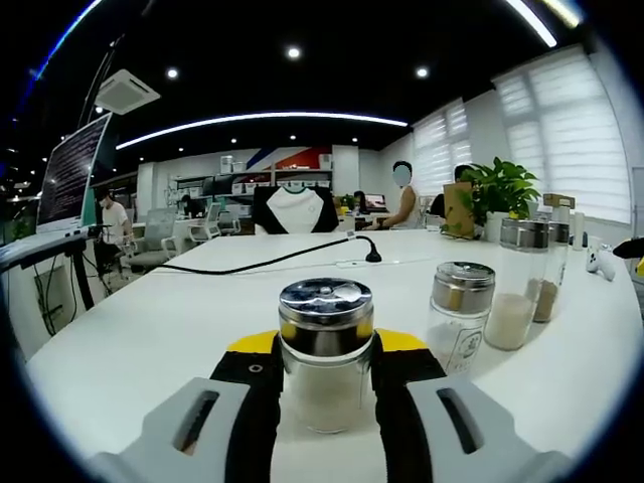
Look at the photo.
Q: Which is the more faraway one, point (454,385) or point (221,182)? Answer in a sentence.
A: I think point (221,182).
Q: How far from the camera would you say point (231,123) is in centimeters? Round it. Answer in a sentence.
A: Its depth is about 380 cm.
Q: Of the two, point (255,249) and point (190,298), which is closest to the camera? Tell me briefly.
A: Point (190,298), by the look of it.
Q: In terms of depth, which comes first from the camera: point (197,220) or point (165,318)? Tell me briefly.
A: Looks like point (165,318).
